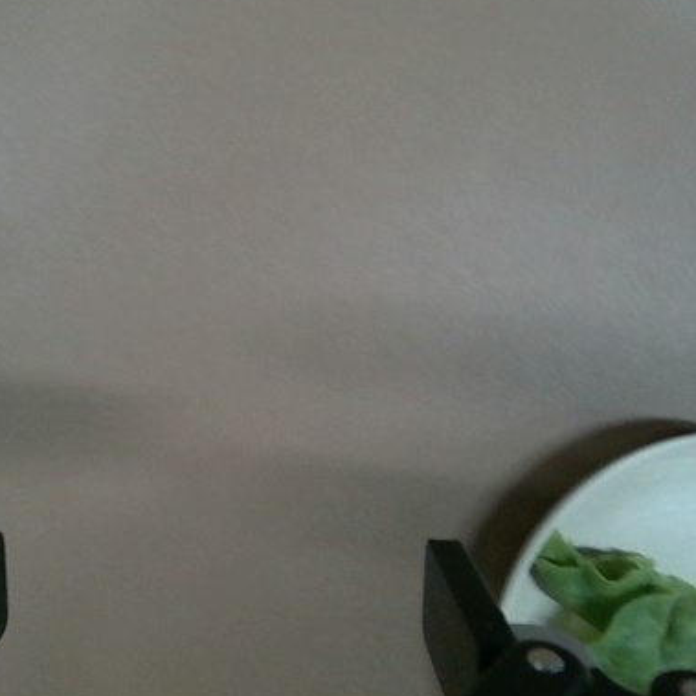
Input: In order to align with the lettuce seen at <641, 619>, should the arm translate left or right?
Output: right
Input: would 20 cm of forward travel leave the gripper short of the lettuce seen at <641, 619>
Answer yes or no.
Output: No
